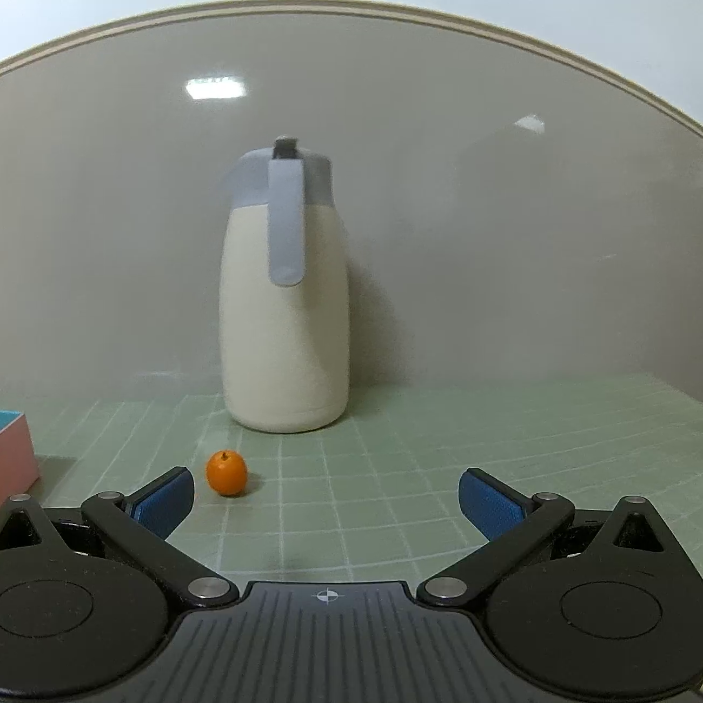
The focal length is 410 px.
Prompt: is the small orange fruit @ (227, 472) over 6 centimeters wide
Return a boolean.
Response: false

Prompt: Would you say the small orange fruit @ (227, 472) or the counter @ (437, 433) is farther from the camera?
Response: the counter

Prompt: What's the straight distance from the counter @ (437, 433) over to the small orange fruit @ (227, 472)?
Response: 20.6 centimeters

